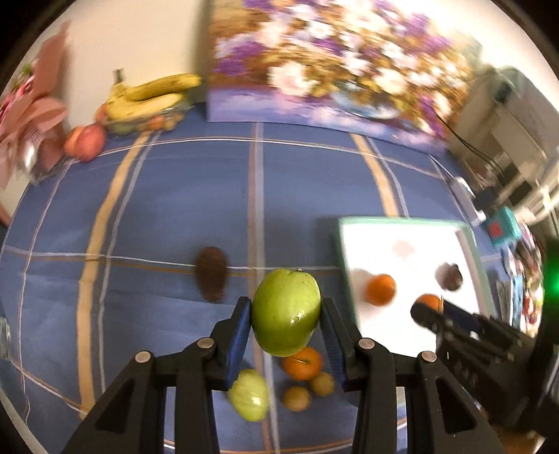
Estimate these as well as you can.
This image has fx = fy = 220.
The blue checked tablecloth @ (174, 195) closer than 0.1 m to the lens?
No
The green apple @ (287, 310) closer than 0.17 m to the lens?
Yes
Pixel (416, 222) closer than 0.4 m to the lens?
Yes
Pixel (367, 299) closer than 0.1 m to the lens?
No
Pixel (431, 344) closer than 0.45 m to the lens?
Yes
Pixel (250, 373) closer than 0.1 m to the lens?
No
